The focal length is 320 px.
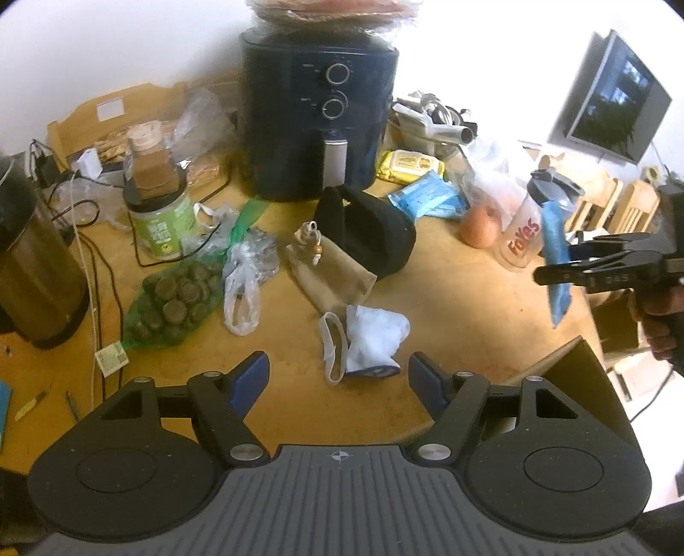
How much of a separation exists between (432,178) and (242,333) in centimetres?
43.1

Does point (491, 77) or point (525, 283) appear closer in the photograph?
point (525, 283)

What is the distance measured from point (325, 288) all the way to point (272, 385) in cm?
14.1

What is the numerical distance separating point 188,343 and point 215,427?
1.098ft

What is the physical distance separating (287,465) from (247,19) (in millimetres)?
787

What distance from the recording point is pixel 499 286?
0.479 metres

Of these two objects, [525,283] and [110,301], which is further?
[525,283]

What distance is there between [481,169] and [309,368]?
1.575ft

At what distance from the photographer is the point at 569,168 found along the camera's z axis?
1.927 feet

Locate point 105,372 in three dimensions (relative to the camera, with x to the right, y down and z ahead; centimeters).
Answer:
(-27.2, 10.3, 28.6)

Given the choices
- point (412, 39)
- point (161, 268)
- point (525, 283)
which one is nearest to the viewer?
point (161, 268)

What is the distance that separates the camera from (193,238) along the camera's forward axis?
42.0 cm

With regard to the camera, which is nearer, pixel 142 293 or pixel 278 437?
pixel 278 437

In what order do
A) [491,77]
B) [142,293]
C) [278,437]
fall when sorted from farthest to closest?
[491,77] > [142,293] > [278,437]

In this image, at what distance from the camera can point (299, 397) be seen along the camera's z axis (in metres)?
0.340

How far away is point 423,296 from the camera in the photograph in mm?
446

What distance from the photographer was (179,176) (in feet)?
1.196

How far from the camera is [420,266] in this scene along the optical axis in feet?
1.572

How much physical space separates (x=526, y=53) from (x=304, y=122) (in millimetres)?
870

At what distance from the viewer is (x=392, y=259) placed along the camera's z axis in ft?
1.365

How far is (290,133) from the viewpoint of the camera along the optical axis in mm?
408

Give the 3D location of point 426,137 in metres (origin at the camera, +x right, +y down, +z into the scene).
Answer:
(0.168, -0.281, 0.550)

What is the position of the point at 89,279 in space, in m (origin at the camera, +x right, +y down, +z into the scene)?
(-0.389, -0.007, 0.383)
